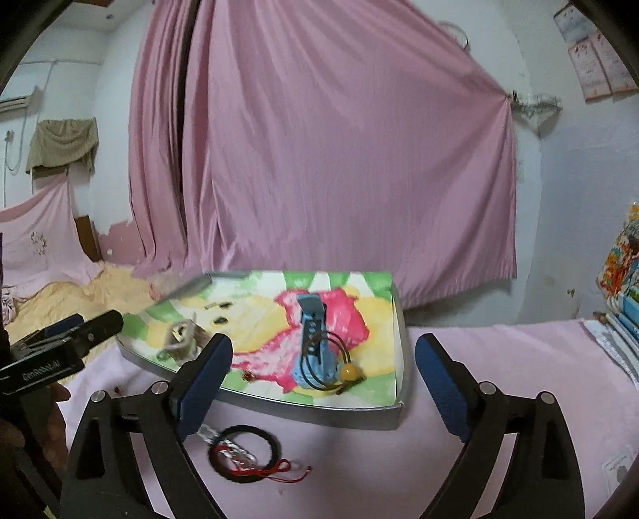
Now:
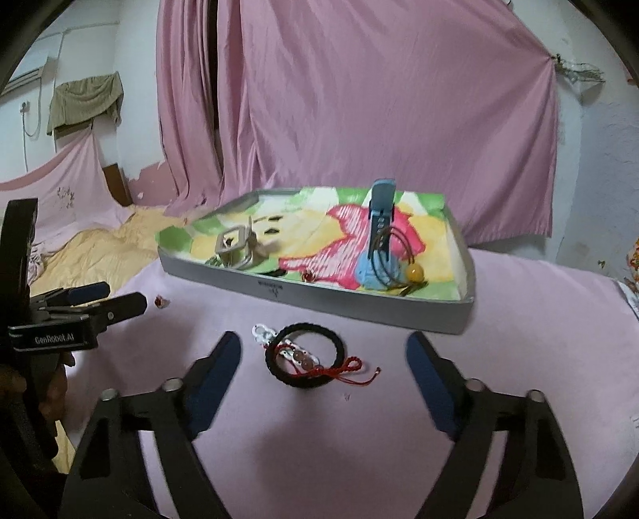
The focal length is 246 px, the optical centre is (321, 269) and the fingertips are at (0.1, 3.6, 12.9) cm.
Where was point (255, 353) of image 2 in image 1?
[200, 450]
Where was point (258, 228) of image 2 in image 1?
[208, 317]
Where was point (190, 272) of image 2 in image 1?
[143, 365]
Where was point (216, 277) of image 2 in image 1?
[165, 373]
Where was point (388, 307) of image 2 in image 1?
[318, 414]
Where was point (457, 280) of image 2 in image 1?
[397, 371]
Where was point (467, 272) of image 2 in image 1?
[404, 367]
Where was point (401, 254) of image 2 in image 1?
[337, 353]
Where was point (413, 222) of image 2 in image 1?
[359, 306]
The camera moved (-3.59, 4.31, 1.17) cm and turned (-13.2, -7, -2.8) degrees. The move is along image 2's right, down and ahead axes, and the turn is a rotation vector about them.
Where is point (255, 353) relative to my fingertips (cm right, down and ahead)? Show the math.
Match in image 1: (200, 450)
Lens distortion: too large to triangulate
Depth by eye ≈ 17.4 cm
Right of the camera ≈ -5.0 cm
Down from the camera ≈ 6.4 cm
Offset = (right, down, depth) − fingertips = (-5.0, 6.4, 17.4) − (0.1, 3.6, 12.9) = (-5.1, 2.8, 4.5) cm
Between the fingers? no
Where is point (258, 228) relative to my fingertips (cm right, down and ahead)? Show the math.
Match in image 1: (208, 317)
Lens distortion: too large to triangulate
Depth by eye ≈ 36.0 cm
Right of the camera ≈ -9.6 cm
Down from the camera ≈ -6.1 cm
Offset = (right, down, depth) − fingertips = (-9.6, -6.1, 36.0) − (0.1, 3.6, 12.9) = (-9.7, -9.7, 23.1) cm
Between the fingers? no
